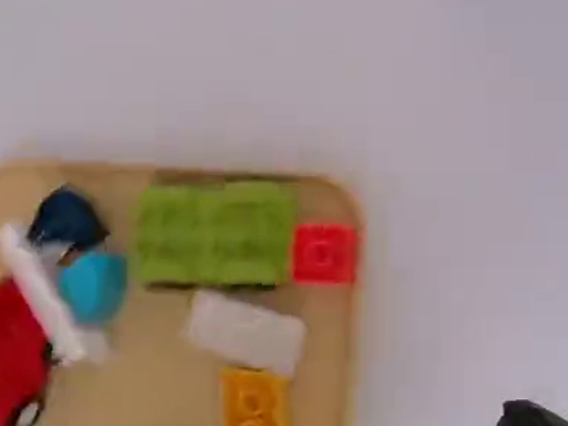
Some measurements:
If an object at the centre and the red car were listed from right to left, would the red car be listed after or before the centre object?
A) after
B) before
A
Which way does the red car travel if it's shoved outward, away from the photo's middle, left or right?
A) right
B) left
B
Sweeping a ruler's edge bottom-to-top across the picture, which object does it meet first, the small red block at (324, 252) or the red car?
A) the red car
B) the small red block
A
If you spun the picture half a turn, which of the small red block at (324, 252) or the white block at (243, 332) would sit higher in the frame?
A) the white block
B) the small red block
A
